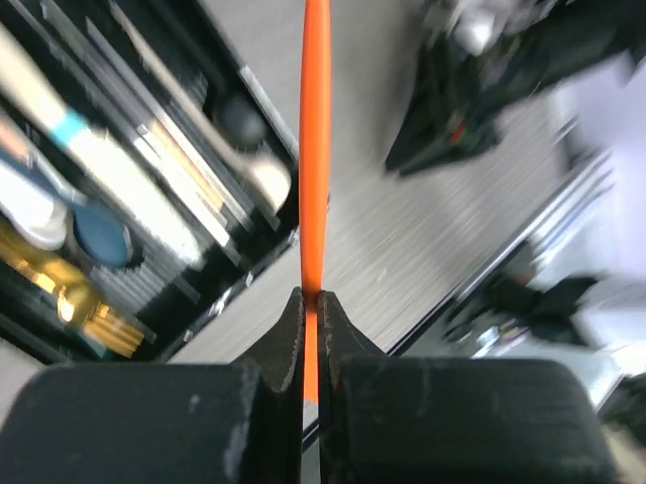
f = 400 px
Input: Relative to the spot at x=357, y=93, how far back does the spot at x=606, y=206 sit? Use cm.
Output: Roughly 32.1 cm
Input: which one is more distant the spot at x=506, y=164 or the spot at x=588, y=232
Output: The spot at x=588, y=232
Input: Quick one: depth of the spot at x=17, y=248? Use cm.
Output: Roughly 25.3 cm
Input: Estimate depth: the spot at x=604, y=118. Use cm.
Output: Roughly 61.2 cm
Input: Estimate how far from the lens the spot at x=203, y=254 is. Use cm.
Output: Roughly 32.2 cm
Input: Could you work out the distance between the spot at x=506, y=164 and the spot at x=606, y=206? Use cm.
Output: Roughly 31.6 cm
